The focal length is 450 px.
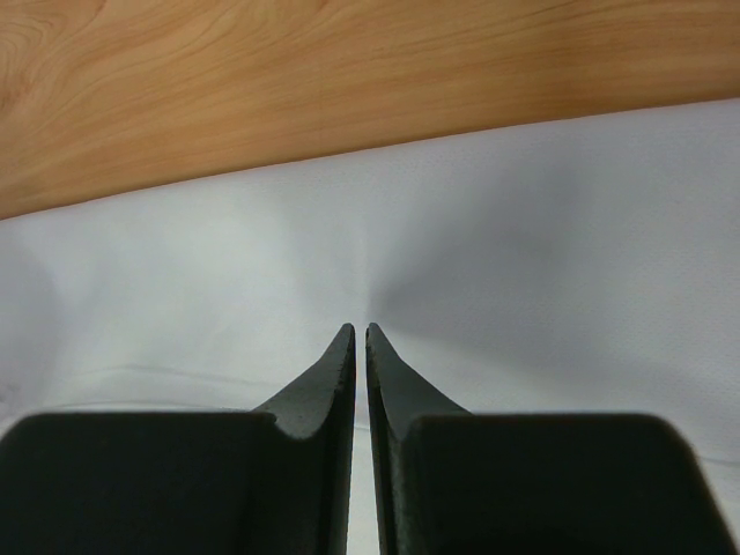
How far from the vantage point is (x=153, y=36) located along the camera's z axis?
15.4cm

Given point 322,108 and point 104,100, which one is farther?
point 104,100

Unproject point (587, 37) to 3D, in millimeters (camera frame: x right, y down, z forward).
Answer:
(54, -58, 108)

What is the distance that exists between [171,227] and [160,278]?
2.7cm

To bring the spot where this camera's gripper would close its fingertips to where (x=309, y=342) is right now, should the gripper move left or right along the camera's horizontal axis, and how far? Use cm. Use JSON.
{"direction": "left", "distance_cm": 2.1}

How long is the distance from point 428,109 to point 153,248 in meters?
0.130

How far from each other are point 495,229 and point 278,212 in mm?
75

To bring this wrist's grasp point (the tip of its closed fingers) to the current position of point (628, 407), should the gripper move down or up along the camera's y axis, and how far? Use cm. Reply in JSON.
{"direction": "down", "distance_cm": 2.0}

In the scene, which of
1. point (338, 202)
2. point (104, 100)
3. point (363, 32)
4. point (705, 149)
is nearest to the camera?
point (705, 149)

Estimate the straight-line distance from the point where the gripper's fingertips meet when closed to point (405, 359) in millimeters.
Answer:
23

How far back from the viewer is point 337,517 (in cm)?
7.6

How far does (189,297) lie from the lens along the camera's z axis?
192 millimetres

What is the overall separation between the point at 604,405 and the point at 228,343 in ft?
0.476

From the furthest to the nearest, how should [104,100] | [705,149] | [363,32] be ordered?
[104,100] > [363,32] > [705,149]

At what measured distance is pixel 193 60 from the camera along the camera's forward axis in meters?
0.151

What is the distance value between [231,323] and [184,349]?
3.5 centimetres

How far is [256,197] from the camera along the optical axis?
161 millimetres

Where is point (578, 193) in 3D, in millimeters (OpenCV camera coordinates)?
(58, -22, 120)

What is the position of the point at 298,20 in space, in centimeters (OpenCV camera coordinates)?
(-2.0, -7.6, 13.3)

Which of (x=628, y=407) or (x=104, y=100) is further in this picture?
(x=104, y=100)

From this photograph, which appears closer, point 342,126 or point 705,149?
point 705,149

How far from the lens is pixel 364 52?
129mm

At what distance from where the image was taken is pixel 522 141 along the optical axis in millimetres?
121

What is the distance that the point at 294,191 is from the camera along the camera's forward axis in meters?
0.154

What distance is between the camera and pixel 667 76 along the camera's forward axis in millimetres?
104

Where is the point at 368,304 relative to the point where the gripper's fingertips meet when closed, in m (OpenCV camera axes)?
(0.002, -0.010, 0.011)
